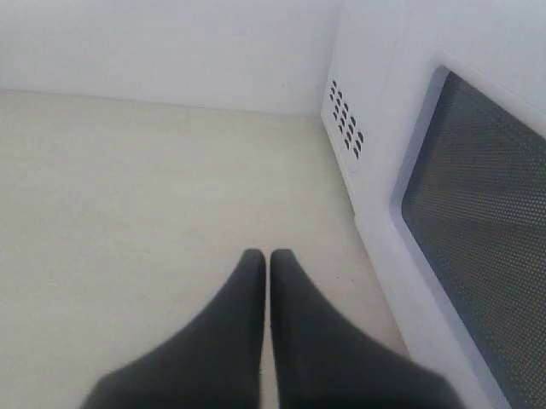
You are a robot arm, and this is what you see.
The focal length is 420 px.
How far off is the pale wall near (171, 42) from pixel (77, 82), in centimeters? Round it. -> The segment joining pixel (77, 82) and the pale wall near (171, 42) has a length of 15 centimeters.
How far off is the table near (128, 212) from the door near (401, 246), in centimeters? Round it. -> The segment joining the door near (401, 246) and the table near (128, 212) has a length of 25 centimeters.
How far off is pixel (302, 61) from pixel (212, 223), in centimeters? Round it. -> The segment joining pixel (212, 223) and pixel (302, 61) has a length of 29 centimeters.
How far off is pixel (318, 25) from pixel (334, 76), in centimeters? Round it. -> The segment joining pixel (334, 76) and pixel (318, 25) has a length of 7 centimeters.
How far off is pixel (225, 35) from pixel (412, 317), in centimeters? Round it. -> The segment joining pixel (412, 317) and pixel (225, 35) has a length of 42 centimeters.
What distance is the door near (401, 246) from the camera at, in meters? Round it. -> Measured from the camera, the door near (401, 246) is 0.32 meters away.
